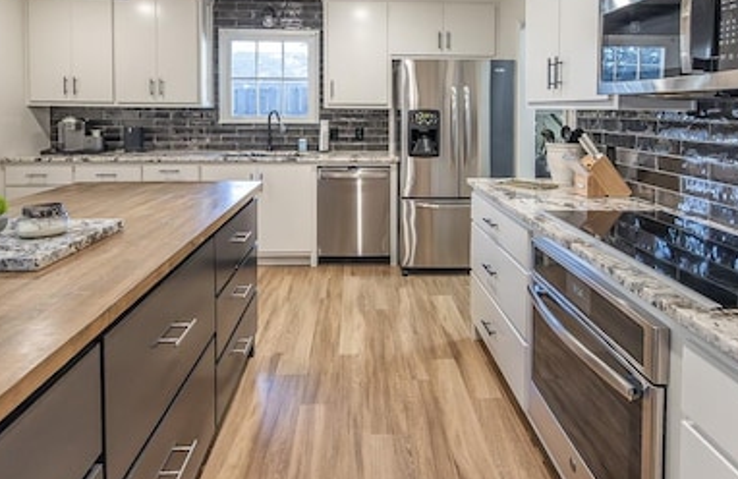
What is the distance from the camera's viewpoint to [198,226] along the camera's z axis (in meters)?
2.09

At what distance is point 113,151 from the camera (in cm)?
567

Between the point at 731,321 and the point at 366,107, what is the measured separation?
15.5 ft

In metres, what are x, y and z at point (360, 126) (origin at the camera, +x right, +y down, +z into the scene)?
(-0.08, -1.00, 5.92)

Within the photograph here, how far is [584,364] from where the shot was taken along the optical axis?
5.99ft

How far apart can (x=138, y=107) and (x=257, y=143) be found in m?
1.05

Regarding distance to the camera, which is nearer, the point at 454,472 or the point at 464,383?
the point at 454,472

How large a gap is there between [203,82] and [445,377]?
3.50 m

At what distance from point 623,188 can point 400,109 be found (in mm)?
2577

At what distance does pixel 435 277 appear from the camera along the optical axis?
520cm

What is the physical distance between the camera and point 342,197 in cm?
539

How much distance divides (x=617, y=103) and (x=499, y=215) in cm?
64

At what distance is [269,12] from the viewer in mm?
5744

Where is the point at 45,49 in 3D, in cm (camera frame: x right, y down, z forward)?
(-264, -155, 530)

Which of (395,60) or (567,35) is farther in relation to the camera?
(395,60)

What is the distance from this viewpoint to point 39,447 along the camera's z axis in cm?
99

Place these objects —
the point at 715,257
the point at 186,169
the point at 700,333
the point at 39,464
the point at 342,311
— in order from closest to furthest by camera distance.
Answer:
1. the point at 39,464
2. the point at 700,333
3. the point at 715,257
4. the point at 342,311
5. the point at 186,169

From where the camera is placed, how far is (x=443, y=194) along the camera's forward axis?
5.21m

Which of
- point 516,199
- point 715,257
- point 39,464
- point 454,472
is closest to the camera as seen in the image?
point 39,464

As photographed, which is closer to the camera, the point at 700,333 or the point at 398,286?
the point at 700,333

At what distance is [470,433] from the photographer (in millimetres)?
2591

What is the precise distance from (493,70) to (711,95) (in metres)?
3.37

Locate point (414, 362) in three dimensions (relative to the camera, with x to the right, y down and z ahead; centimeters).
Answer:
(22, 60, 334)
